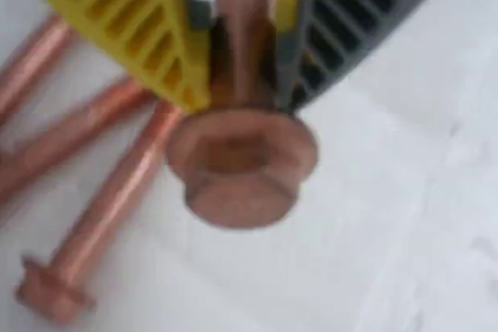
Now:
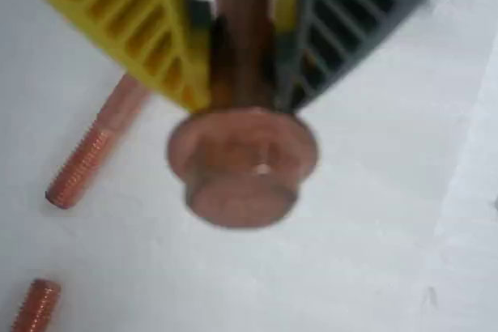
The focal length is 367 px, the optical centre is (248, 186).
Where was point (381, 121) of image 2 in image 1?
[388, 284]
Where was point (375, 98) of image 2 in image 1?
[388, 259]
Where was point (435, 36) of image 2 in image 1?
[478, 204]
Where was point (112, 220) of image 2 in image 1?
out of view
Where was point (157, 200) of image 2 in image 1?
[124, 325]
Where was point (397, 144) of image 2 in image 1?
[397, 307]
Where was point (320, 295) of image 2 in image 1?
out of view
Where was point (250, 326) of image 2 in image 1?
out of view
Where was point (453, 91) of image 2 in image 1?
[474, 265]
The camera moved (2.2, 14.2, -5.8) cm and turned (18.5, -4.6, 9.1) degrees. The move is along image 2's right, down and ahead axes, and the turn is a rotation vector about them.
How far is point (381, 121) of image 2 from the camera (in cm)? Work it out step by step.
In image 1: (388, 284)
Lens distortion: small
Without the rotation = (388, 284) rotated by (-18.5, 4.6, -9.1) degrees = (474, 403)
Parallax in y = 403 − 121 = 282 px
Pixels from centre = 403 − 186 = 217 px
Depth = (focal length × move down − pixels from centre × move ahead) / parallax = (367 × 14.2 − 217 × (-5.8)) / 282 = (5211.4 − (-1258.6)) / 282 = 6470 / 282 = 22.9 cm
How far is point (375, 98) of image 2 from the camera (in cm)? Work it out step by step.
In image 1: (388, 259)
Lens distortion: small
Without the rotation = (388, 259) rotated by (-18.5, 4.6, -9.1) degrees = (464, 370)
Parallax in y = 370 − 98 = 272 px
Pixels from centre = 370 − 186 = 184 px
Depth = (focal length × move down − pixels from centre × move ahead) / parallax = (367 × 14.2 − 184 × (-5.8)) / 272 = (5211.4 − (-1067.2)) / 272 = 6278.6 / 272 = 23.1 cm
